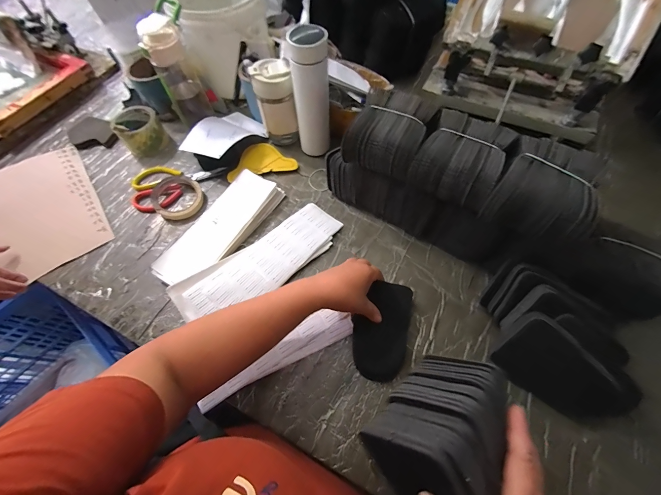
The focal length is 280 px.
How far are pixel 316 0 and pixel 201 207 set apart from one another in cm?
57.7

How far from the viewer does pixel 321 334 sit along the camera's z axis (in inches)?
17.61

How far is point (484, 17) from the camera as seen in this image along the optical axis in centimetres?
60.3

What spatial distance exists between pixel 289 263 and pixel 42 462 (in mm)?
347

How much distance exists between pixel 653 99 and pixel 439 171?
637 millimetres

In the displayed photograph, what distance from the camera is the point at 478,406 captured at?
24.8 centimetres

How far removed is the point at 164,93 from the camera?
25.05 inches

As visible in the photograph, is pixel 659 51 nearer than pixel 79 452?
No

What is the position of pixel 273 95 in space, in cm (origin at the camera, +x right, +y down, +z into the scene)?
(-11.0, -29.3, 54.6)

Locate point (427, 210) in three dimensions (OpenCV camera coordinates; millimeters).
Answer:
(159, -61, 466)

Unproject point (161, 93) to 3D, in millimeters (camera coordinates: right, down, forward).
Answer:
(-378, -346, 636)

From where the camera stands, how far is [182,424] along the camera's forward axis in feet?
1.436

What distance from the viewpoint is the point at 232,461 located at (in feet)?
0.797

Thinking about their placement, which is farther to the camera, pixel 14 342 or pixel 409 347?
pixel 14 342

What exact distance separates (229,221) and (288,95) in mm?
270

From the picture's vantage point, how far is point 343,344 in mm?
442

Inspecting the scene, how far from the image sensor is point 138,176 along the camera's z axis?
610 mm

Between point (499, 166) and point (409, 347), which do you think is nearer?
point (499, 166)

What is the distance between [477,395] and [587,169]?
32.6cm

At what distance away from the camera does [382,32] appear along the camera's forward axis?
26.01 inches

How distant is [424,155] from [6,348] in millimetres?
1071

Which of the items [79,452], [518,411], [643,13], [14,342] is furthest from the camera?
[14,342]

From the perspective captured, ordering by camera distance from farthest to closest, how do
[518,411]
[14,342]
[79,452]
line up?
[14,342] → [518,411] → [79,452]
